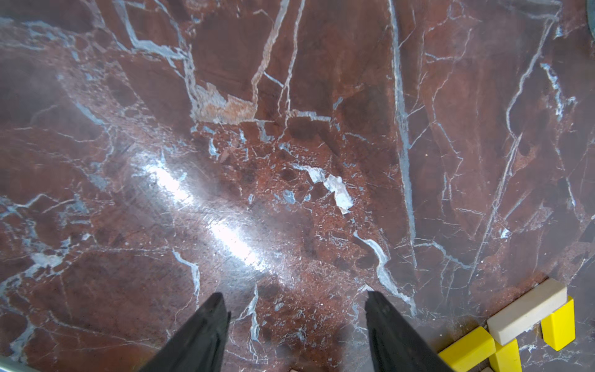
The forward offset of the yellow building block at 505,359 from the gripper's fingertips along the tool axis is 7.3 centimetres.
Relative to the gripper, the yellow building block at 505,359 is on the right.
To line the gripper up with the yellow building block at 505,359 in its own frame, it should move 25.3 centimetres to the right and 20.3 centimetres down.
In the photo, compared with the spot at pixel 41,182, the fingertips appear lower.
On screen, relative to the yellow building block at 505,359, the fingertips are higher.
